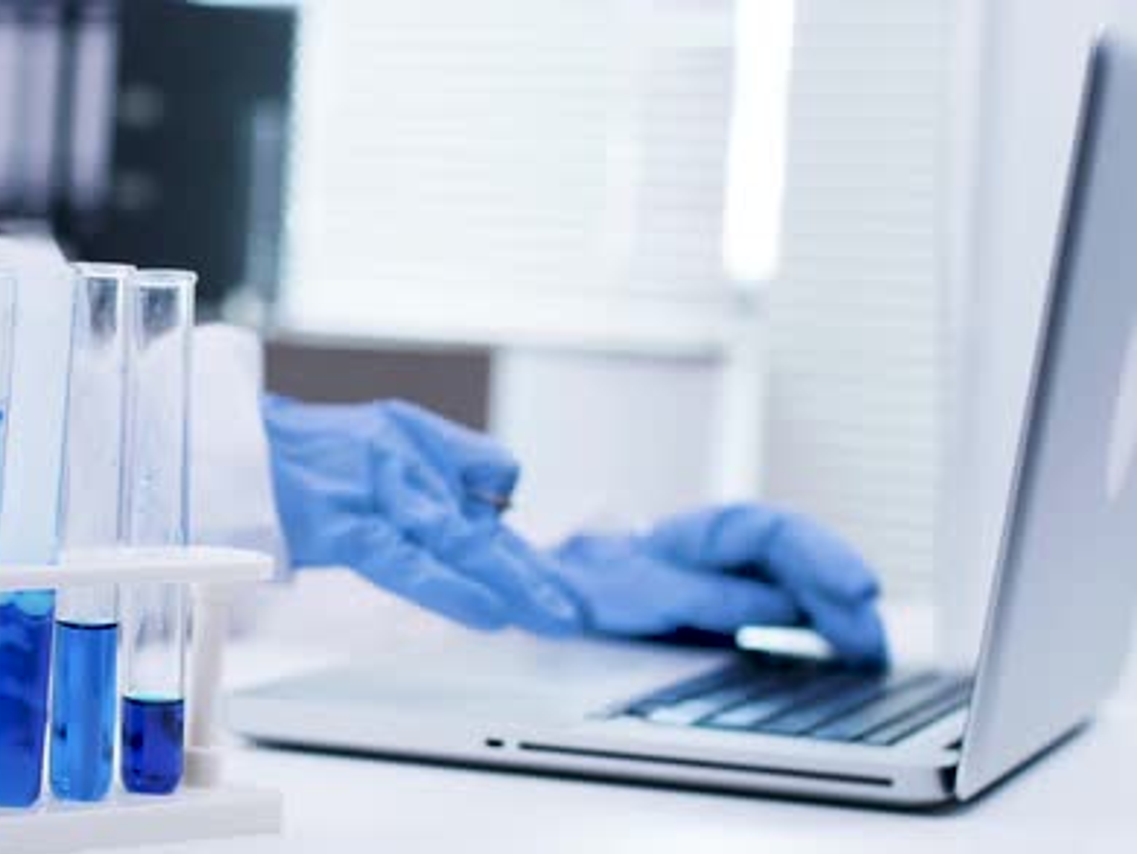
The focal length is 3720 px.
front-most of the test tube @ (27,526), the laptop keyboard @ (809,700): The test tube
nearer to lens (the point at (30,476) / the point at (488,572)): The point at (30,476)
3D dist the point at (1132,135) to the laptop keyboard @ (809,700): 270 millimetres
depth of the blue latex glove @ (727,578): 1445 millimetres
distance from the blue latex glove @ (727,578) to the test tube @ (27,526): 502 millimetres
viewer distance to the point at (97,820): 1010 millimetres
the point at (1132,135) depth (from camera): 1105 millimetres
